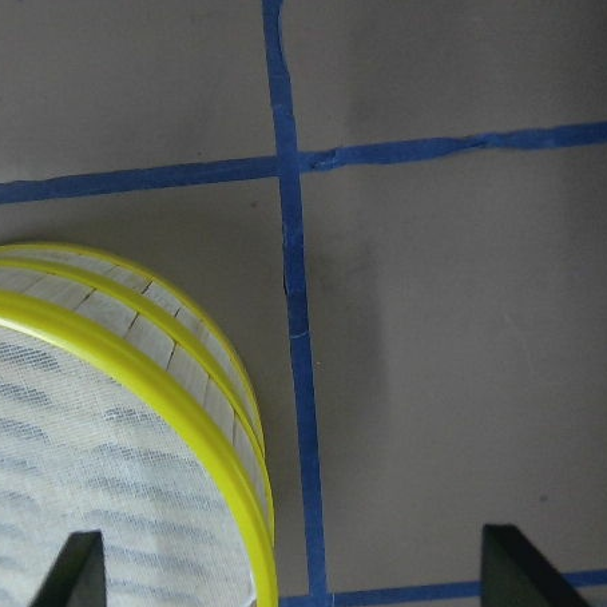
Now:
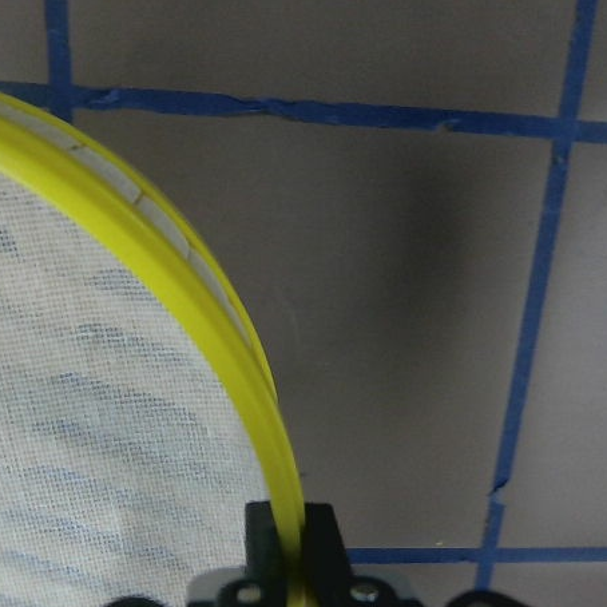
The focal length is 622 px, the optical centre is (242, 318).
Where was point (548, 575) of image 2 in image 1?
out of view
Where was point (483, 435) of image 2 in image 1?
out of view
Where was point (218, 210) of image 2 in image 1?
[443, 247]
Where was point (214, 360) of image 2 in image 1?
moved
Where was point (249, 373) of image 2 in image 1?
moved
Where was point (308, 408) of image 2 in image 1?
[546, 428]
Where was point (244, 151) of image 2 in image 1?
[464, 188]
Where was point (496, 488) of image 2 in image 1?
out of view
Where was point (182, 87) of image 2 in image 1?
[401, 137]
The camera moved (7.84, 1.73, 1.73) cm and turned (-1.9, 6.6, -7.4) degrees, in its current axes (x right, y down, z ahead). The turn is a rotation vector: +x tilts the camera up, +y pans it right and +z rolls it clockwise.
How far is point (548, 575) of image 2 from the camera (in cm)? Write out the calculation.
In image 1: out of view, so can't triangulate
Depth by eye ≈ 36.8 cm
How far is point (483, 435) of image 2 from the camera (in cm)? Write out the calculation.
In image 1: out of view, so can't triangulate
Depth by eye ≈ 33.8 cm
